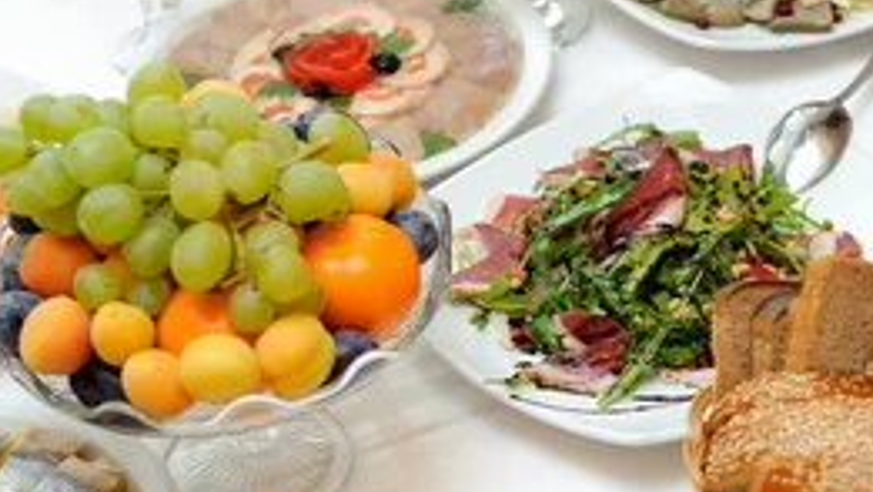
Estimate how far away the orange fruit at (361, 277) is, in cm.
139.9
